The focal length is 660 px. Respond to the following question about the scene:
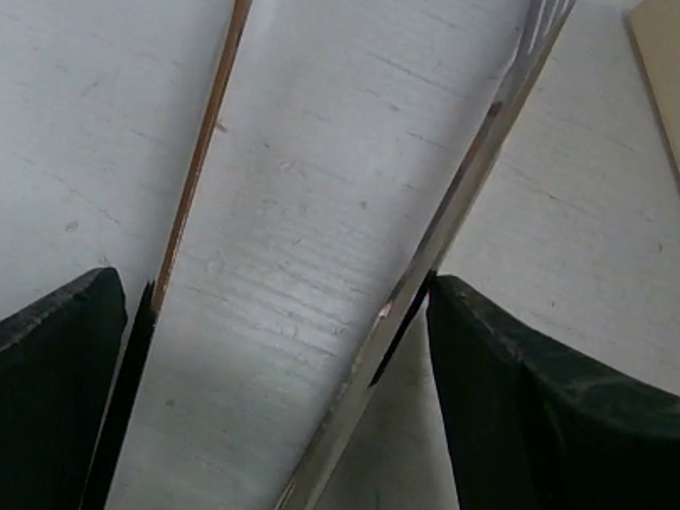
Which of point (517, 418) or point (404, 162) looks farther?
point (404, 162)

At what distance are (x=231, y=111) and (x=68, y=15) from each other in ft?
0.16

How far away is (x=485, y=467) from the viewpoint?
109 millimetres

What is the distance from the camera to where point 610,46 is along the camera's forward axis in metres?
0.19

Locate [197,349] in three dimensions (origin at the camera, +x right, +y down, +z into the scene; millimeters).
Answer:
(-33, 22, 152)

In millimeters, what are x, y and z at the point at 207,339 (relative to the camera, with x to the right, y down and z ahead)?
(-31, 19, 152)

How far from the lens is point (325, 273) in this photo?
160mm

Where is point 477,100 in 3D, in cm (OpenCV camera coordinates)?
(3.6, -4.1, 17.6)

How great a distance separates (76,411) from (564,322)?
0.12 metres

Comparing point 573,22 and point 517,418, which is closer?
point 517,418

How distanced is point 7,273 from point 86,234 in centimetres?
1.9

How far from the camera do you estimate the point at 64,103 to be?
15.4 cm

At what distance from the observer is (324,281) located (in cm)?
16.0

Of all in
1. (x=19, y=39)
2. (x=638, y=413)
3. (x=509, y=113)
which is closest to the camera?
(x=638, y=413)

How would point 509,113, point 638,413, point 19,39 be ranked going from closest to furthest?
point 638,413
point 19,39
point 509,113

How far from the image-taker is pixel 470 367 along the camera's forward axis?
0.384 feet

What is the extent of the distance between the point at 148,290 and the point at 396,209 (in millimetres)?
63

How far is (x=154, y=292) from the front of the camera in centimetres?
15.2

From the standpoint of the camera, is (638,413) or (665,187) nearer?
(638,413)

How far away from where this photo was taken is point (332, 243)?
0.531ft

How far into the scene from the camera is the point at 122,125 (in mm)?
156

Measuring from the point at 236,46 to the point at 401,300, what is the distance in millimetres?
76
